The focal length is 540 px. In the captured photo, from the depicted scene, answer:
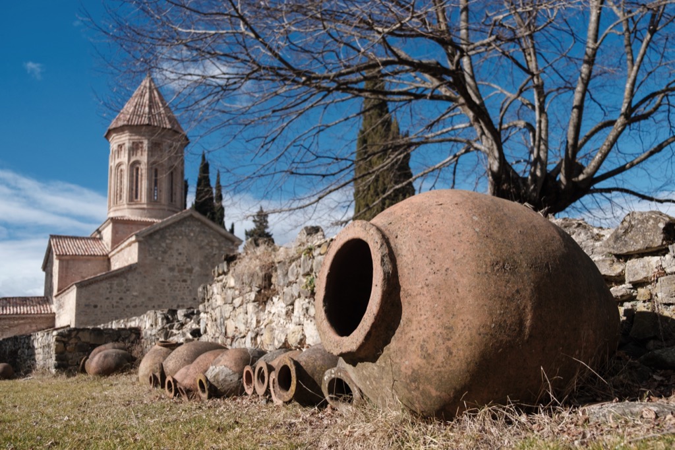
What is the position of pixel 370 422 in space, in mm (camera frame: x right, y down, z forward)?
(196, 1183, 3266)

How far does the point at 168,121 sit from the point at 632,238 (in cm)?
629

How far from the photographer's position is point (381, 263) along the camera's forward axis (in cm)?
321

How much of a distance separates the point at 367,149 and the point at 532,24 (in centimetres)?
397

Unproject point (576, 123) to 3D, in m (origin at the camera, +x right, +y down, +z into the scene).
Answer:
(3.90, -1.66, 8.90)

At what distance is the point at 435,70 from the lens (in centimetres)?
733

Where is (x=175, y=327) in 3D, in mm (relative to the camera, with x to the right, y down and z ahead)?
(-3397, 2143, 11391)

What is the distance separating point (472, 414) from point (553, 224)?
1395 mm

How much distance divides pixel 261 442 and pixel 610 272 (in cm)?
322

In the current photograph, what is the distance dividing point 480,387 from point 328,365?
6.35ft

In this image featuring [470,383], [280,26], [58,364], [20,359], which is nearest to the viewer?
[470,383]

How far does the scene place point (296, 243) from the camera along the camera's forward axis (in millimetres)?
8008

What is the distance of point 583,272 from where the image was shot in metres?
3.40

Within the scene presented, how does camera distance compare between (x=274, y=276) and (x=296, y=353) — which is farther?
(x=274, y=276)

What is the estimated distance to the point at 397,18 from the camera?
6.13 metres

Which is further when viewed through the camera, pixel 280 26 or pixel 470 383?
pixel 280 26

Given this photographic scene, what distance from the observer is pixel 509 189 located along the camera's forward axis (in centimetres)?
866

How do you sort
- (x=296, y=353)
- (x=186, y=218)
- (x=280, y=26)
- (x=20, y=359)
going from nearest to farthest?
(x=296, y=353), (x=280, y=26), (x=20, y=359), (x=186, y=218)

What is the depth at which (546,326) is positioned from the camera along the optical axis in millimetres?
3049

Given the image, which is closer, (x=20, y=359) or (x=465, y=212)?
(x=465, y=212)

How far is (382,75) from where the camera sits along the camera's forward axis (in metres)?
7.39

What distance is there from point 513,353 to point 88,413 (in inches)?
178

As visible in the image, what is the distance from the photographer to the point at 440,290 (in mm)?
3053
